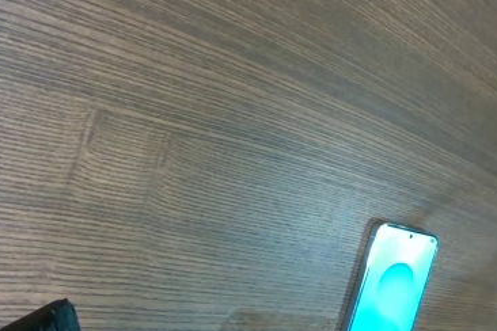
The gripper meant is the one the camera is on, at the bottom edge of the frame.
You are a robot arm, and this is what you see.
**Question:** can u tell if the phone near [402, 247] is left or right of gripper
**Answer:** right

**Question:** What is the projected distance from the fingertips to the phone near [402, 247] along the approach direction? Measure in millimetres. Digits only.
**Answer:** 195

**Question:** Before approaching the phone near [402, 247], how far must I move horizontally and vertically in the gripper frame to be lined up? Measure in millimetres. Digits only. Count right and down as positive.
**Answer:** [76, 121]

